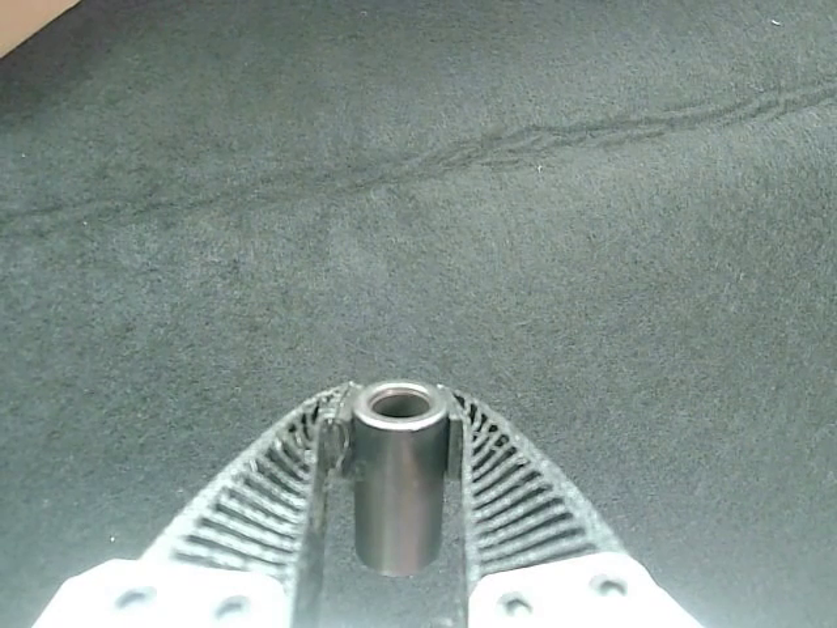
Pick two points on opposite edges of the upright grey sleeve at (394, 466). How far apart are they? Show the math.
Real span ≈ 4.3 cm
Edge pixels: (386, 575), (402, 380)
Apparent span = √((402 - 386)² + (575 - 380)²) = 196 px
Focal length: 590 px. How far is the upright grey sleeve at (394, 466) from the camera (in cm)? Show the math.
Distance from the camera = focal length · real span / apparent span = 590 · 4.3 / 196 = 12.9 cm
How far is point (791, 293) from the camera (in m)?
0.261
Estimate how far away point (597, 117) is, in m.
0.282
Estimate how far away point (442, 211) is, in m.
0.248
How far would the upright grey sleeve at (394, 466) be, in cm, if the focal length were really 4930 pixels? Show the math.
Distance from the camera = focal length · real span / apparent span = 4930 · 4.3 / 196 = 108.2 cm
